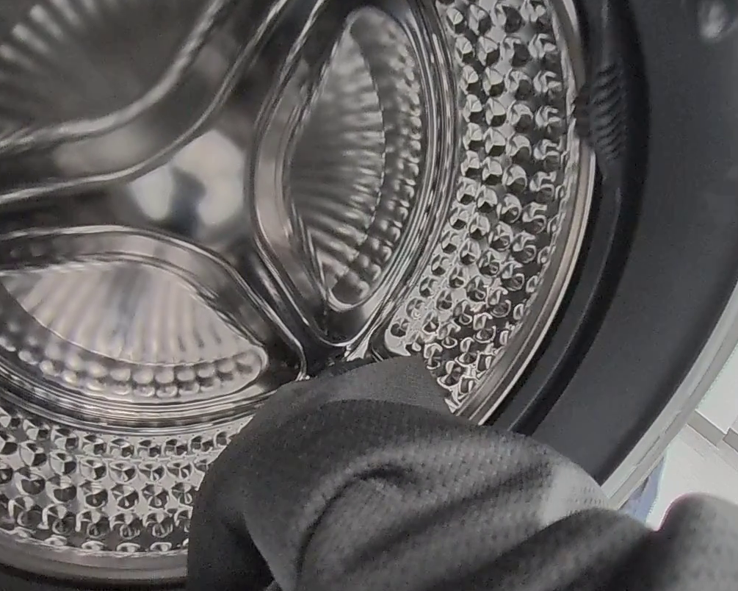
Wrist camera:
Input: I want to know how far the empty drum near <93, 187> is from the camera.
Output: around 23.2 cm
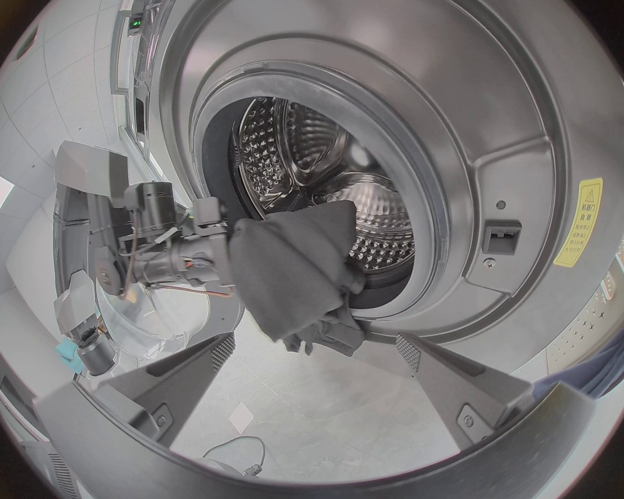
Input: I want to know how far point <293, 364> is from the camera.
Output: around 53.5 cm
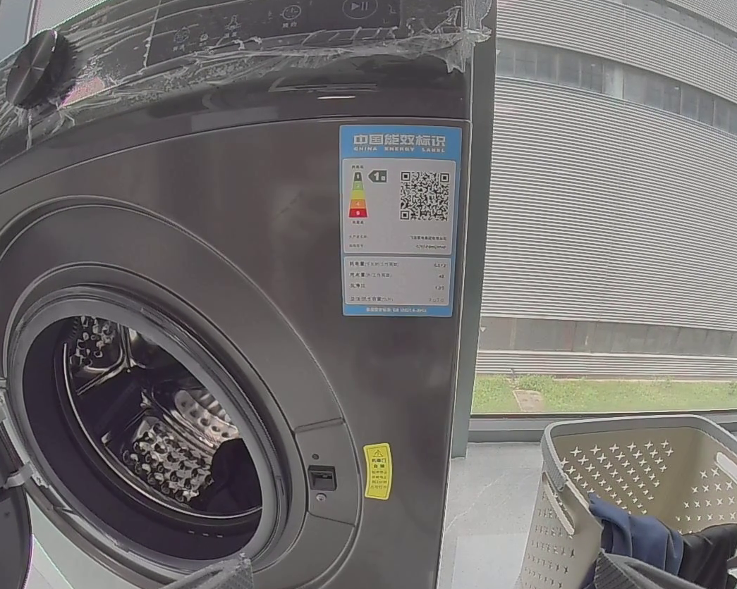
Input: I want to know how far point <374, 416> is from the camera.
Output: around 24.0 cm
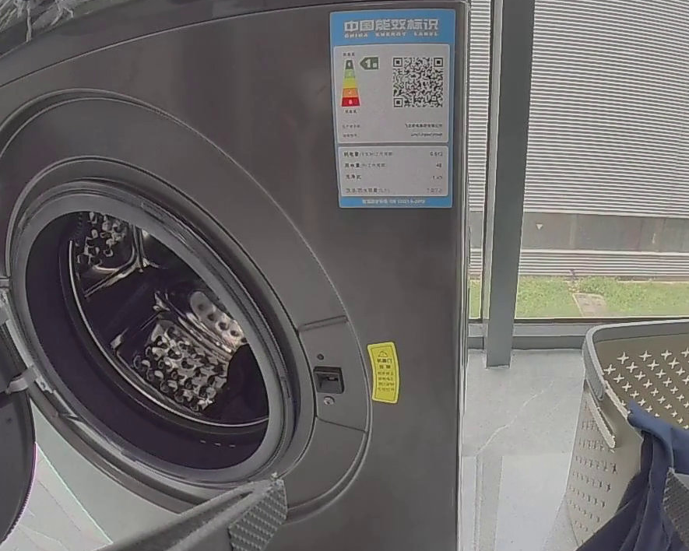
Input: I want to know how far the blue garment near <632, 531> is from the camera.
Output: around 29.3 cm
